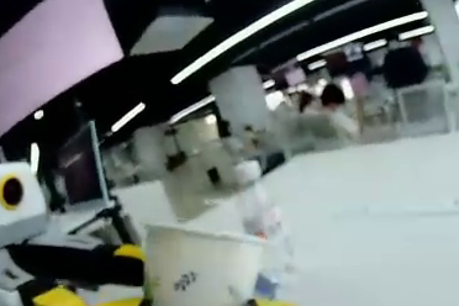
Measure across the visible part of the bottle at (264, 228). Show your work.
Real size: about 4.7 cm
Edge pixels: (247, 232), (281, 225)
Size in pixels = sqrt((281 - 247)^2 + (232 - 225)^2) = 35 px
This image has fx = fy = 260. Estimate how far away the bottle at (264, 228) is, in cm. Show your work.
Depth = focal length * real size / size in pixels = 260 * 4.7 / 35 = 34.9 cm
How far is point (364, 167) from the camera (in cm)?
66.1
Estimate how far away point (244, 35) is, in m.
3.913
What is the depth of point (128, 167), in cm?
553.7
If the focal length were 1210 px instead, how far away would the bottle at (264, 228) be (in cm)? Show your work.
Depth = focal length * real size / size in pixels = 1210 * 4.7 / 35 = 162.5 cm
